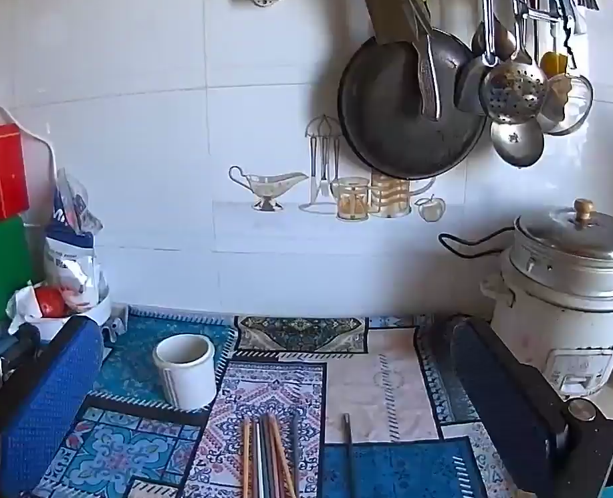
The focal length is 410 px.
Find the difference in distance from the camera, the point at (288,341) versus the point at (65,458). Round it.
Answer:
0.33 m
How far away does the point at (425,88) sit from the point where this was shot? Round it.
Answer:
0.53 m
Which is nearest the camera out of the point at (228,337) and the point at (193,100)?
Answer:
The point at (193,100)
